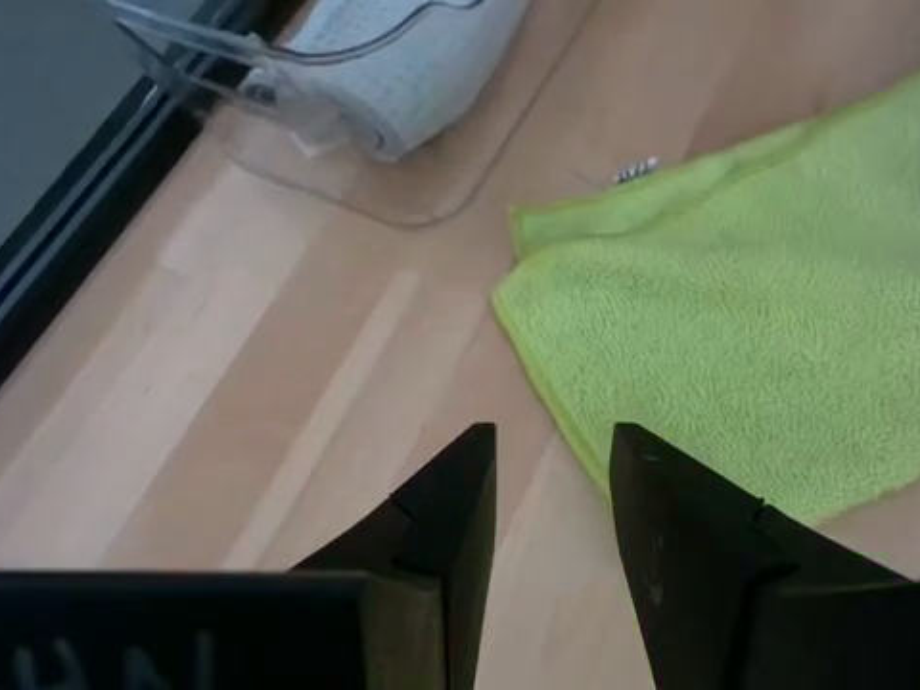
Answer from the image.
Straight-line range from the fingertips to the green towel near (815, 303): 18 centimetres.
